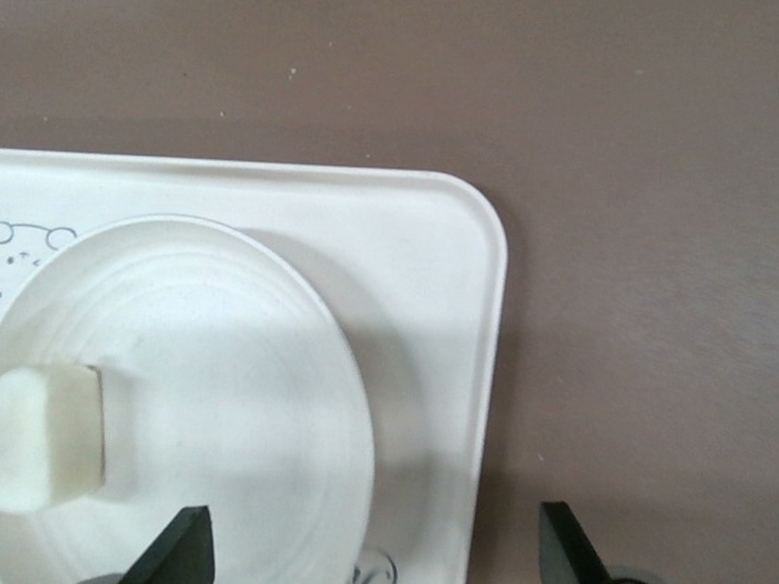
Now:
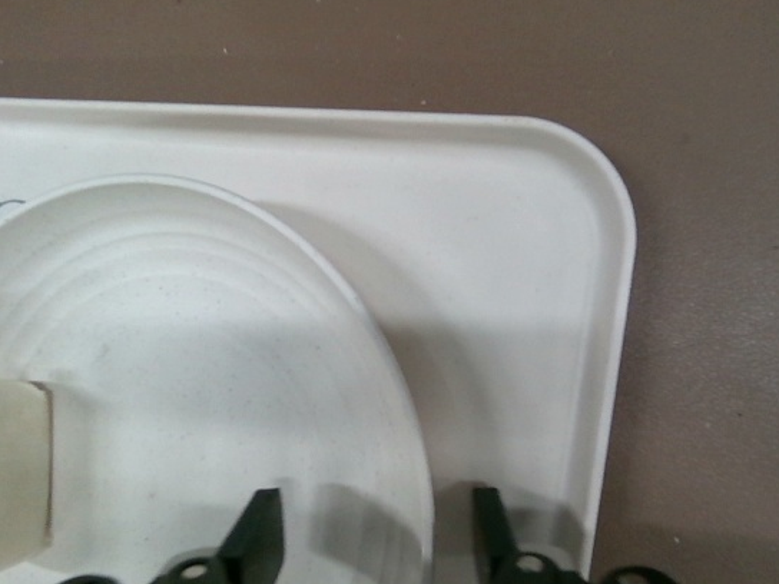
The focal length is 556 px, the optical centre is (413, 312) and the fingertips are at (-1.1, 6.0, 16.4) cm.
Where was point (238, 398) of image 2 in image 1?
[240, 371]
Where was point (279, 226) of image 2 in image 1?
[266, 249]
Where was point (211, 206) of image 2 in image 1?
[216, 235]
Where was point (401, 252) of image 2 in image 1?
[354, 266]
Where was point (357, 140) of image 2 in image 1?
[320, 186]
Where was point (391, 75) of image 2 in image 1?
[344, 137]
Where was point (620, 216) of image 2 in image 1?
[497, 243]
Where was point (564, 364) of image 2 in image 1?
[465, 344]
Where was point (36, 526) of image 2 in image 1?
[94, 470]
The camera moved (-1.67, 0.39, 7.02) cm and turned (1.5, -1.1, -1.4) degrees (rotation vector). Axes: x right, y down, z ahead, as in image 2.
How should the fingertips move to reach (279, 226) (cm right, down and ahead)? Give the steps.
Same point in image 1: (266, 249)
Lens distortion: small
Without the rotation = (266, 249) rotated by (-1.5, 1.1, 1.4) degrees = (279, 261)
Shift in y = 261 - 226 = 35 px
Pixels from centre = 261 - 312 = -51 px
Depth = (focal length * move down - pixels from centre * move ahead) / shift = (556 * 0.39 - (-51) * 7.02) / 35 = (216.84 - (-358.02)) / 35 = 574.86 / 35 = 16.4 cm
Right of the camera = (x - centre x) * depth / focal length = (279 - 413) * 16.4 / 556 = -4.0 cm
Down from the camera = (y - centre y) * depth / focal length = (226 - 312) * 16.4 / 556 = -2.5 cm
Offset = (right, down, depth) - fingertips = (-4.0, -2.5, 16.4) - (-1.1, 6.0, 16.4) = (-2.9, -8.5, 0.0) cm
If I closed now, would that point be between the fingertips? no
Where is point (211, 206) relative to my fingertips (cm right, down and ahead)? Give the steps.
Same point in image 1: (216, 235)
Lens distortion: small
Without the rotation = (216, 235) rotated by (-1.5, 1.1, 1.4) degrees = (230, 246)
Shift in y = 246 - 206 = 40 px
Pixels from centre = 246 - 312 = -66 px
Depth = (focal length * move down - pixels from centre * move ahead) / shift = (556 * 0.39 - (-66) * 7.02) / 40 = (216.84 - (-463.32)) / 40 = 680.16 / 40 = 17.0 cm
Right of the camera = (x - centre x) * depth / focal length = (211 - 413) * 17.0 / 556 = -6.2 cm
Down from the camera = (y - centre y) * depth / focal length = (206 - 312) * 17.0 / 556 = -3.2 cm
Offset = (right, down, depth) - fingertips = (-6.2, -3.2, 17.0) - (-1.1, 6.0, 16.4) = (-5.1, -9.2, 0.6) cm
If I closed now, would that point be between the fingertips? no
